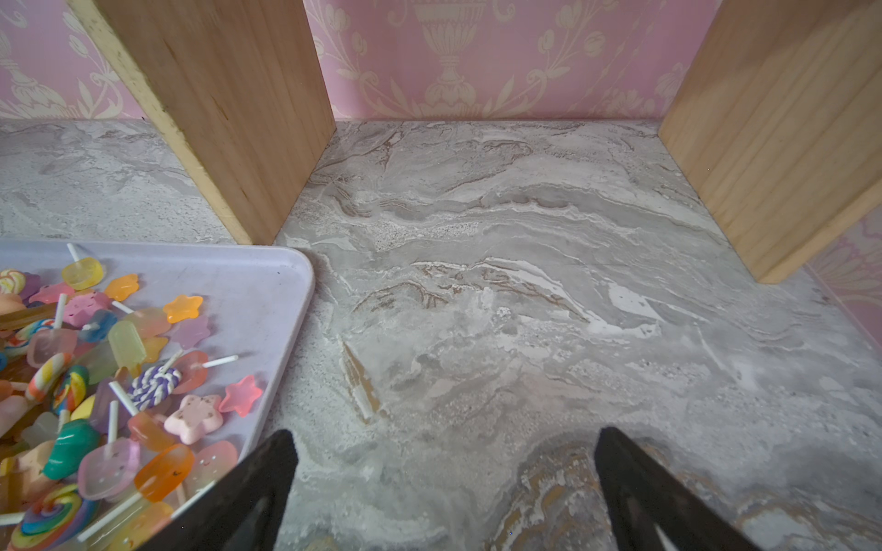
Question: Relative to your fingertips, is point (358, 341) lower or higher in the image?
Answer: higher

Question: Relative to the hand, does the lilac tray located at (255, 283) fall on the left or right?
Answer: left

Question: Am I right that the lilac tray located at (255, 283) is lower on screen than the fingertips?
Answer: no

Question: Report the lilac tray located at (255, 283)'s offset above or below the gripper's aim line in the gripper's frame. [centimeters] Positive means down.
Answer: 2.2

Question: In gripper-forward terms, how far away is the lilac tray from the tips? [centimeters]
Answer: 13.6

